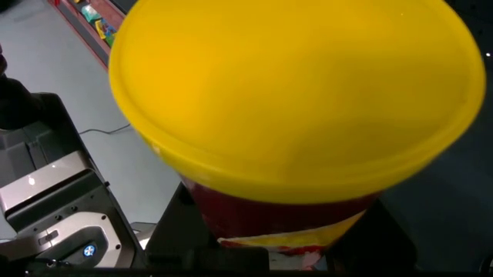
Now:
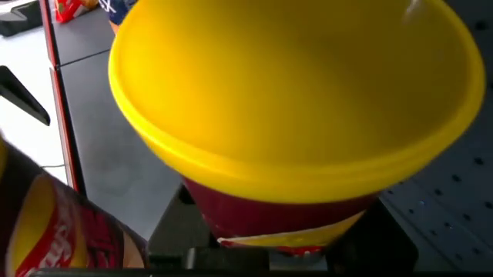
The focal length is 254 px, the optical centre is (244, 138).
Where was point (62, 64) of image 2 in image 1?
out of view
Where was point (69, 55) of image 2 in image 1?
out of view
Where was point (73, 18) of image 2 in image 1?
out of view
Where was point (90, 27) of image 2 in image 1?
out of view
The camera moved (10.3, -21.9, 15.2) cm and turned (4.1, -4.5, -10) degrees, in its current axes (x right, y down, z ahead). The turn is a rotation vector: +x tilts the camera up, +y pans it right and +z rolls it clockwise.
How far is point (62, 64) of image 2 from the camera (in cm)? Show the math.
In image 1: out of view, so can't triangulate
Depth ≈ 44.8 cm
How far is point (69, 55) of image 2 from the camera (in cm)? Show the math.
In image 1: out of view, so can't triangulate
Depth ≈ 46.4 cm
